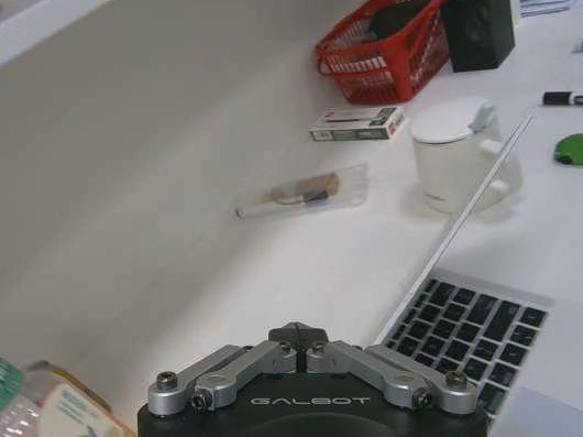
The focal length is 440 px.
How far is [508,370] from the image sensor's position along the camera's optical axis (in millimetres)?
323

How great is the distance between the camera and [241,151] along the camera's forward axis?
0.692 meters

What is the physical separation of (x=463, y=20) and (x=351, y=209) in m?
0.350

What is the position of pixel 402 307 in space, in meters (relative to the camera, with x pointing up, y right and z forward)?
(-0.082, 0.101, 0.398)

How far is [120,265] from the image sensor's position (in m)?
0.577

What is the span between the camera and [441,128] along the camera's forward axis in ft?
1.445

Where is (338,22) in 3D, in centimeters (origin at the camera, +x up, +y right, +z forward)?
(35.8, 8.4, 80.5)

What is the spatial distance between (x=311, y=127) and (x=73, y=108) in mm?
377

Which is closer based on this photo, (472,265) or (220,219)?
(472,265)

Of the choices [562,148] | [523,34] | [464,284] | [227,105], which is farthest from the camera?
[523,34]

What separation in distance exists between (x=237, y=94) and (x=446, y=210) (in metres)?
0.367

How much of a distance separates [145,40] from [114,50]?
0.147ft

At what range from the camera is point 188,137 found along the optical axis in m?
0.620

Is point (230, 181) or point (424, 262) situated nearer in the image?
point (424, 262)

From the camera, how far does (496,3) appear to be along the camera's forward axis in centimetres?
64.8

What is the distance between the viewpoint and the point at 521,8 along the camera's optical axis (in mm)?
779

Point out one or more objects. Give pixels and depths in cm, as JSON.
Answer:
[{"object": "keyboard", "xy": [471, 330], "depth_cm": 35.9}]

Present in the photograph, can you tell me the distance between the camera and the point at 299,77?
2.485ft
